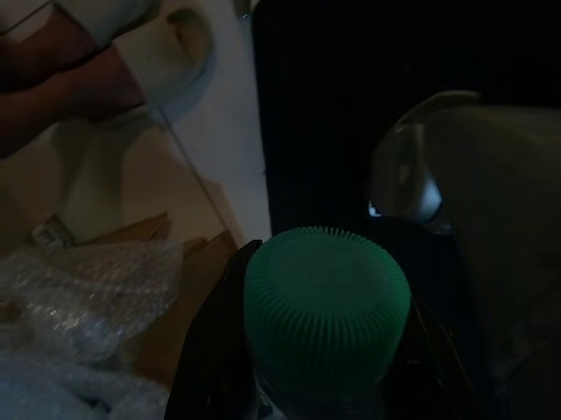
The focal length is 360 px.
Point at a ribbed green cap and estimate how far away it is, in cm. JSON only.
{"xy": [328, 299], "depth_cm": 6.3}
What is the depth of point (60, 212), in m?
0.716
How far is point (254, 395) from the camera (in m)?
0.069
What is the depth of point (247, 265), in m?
0.073
